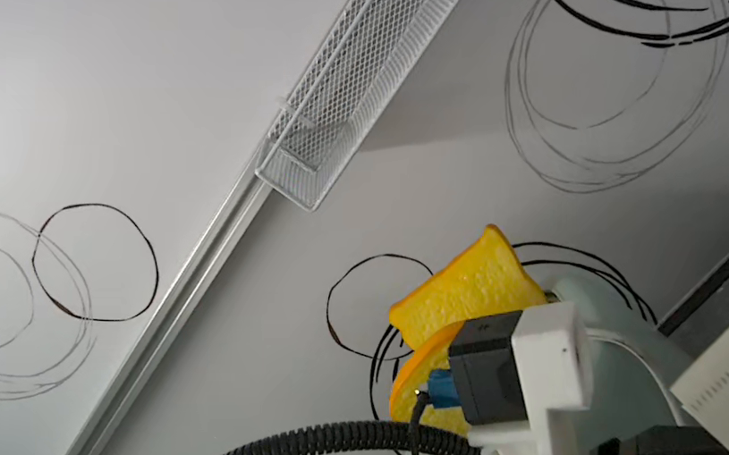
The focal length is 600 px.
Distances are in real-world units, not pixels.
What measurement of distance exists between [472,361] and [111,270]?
1.554ft

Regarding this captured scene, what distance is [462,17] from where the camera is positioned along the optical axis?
0.516 meters

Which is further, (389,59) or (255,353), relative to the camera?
(255,353)

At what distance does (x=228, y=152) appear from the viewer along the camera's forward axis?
0.545m

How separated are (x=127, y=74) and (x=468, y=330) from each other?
413 mm

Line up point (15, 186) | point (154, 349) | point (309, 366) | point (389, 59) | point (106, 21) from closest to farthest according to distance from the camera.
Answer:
point (389, 59)
point (106, 21)
point (15, 186)
point (154, 349)
point (309, 366)

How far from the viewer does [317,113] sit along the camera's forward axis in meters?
0.502

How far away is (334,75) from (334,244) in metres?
0.159

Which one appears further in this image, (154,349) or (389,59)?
(154,349)

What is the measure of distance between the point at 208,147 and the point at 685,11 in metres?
0.424

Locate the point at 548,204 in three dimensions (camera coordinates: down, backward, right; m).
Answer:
(-0.019, -0.575, 0.178)

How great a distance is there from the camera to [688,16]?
51.4 cm

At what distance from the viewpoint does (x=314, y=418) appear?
661mm

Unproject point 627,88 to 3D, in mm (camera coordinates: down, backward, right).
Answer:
(-113, -536, 235)

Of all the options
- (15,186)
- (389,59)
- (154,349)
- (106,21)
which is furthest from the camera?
(154,349)

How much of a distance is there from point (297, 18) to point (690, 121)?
0.362 meters

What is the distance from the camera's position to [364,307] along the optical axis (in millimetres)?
611

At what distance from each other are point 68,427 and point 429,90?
1.660 feet

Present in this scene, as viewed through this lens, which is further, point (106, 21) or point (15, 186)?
point (15, 186)

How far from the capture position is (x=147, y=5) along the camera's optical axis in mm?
502

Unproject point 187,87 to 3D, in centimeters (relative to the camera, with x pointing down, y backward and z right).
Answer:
(-10.8, -52.6, -14.9)

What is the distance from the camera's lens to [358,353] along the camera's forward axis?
0.631 metres

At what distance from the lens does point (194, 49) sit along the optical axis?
0.514 meters
